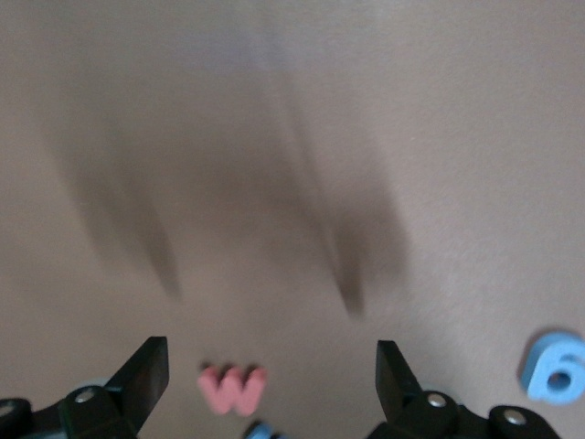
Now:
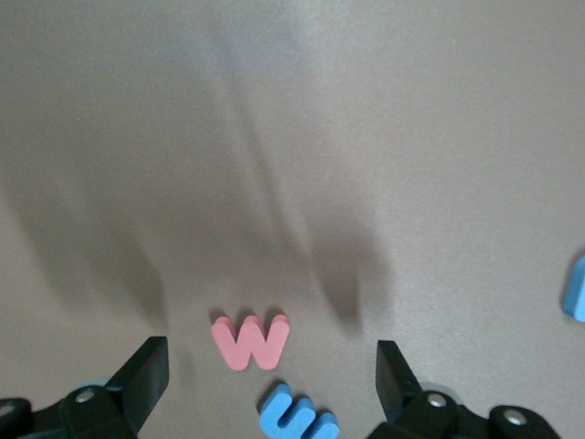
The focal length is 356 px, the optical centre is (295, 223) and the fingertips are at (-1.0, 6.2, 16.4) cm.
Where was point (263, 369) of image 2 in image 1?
[241, 416]
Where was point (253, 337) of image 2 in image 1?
[233, 389]
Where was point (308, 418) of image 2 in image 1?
out of view
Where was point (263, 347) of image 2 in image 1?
[241, 398]
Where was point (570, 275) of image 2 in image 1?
[528, 354]
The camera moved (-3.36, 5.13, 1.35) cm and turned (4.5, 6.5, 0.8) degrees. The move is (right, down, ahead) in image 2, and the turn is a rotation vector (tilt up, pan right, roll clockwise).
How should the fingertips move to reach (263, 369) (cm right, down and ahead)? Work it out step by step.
Same point in image 1: (241, 416)
Lens distortion: small
Without the rotation = (241, 416) rotated by (-4.5, -6.5, -0.8) degrees = (198, 460)
Shift in y = 460 − 369 = 91 px
Pixels from centre = 460 − 223 = 237 px
Depth = (focal length × move down − pixels from centre × move ahead) / shift = (356 × 5.13 − 237 × 1.35) / 91 = (1826.28 − 319.95) / 91 = 1506.33 / 91 = 16.6 cm
Right of the camera = (x − centre x) × depth / focal length = (263 − 295) × 16.6 / 356 = -1.5 cm
Down from the camera = (y − centre y) × depth / focal length = (369 − 223) × 16.6 / 356 = 6.8 cm
From the fingertips = (right, down, depth) − fingertips = (-1.5, 6.8, 16.6) − (-1.0, 6.2, 16.4) = (-0.5, 0.6, 0.2) cm
Would closing now pinch that exact spot? yes
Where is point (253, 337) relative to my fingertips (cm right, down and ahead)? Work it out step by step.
Same point in image 1: (233, 389)
Lens distortion: small
Without the rotation = (233, 389) rotated by (-4.5, -6.5, -0.8) degrees = (189, 431)
Shift in y = 431 − 337 = 94 px
Pixels from centre = 431 − 223 = 208 px
Depth = (focal length × move down − pixels from centre × move ahead) / shift = (356 × 5.13 − 208 × 1.35) / 94 = (1826.28 − 280.8) / 94 = 1545.48 / 94 = 16.4 cm
Right of the camera = (x − centre x) × depth / focal length = (253 − 295) × 16.4 / 356 = -1.9 cm
Down from the camera = (y − centre y) × depth / focal length = (337 − 223) × 16.4 / 356 = 5.3 cm
From the fingertips = (right, down, depth) − fingertips = (-1.9, 5.3, 16.4) − (-1.0, 6.2, 16.4) = (-0.9, -0.9, 0.0) cm
Would closing now pinch that exact spot? yes
